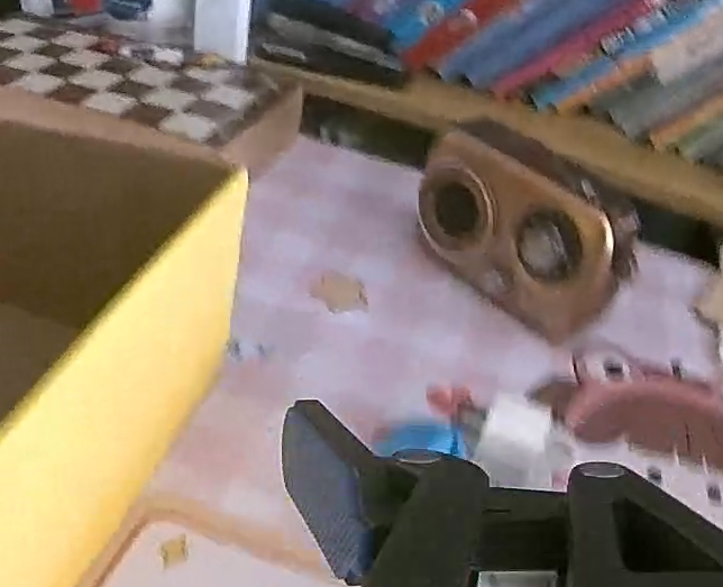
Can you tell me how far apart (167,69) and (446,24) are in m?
0.232

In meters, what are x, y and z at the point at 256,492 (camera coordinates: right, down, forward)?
(-0.043, 0.087, 0.359)

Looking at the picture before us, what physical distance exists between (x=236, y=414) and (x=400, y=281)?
158 mm

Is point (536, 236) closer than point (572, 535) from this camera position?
No

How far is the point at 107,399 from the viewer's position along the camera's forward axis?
0.269 meters

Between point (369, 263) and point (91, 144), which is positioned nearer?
point (91, 144)

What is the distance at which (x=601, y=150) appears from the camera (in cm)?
64.0

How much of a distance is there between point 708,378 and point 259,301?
0.282 meters

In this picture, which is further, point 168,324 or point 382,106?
point 382,106

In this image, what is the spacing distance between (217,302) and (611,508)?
11.50 inches

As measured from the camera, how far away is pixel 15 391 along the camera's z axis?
1.223ft

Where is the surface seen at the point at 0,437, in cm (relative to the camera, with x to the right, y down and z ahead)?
(-9.3, 3.9, 20.3)

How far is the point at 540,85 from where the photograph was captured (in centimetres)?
67.0

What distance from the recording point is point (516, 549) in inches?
3.38

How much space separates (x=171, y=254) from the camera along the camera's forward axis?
0.289 metres

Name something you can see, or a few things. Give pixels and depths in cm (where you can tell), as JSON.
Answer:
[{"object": "yellow box", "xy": [115, 372], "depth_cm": 26.8}, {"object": "small blue toy", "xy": [423, 439]}, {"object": "bench", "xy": [272, 484]}, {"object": "chessboard", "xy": [103, 85], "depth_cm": 56.4}, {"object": "wooden radio", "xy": [524, 237], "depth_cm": 47.5}, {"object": "white cube", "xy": [519, 428], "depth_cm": 36.7}]

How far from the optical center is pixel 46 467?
9.25 inches

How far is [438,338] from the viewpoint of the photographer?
47.5 cm
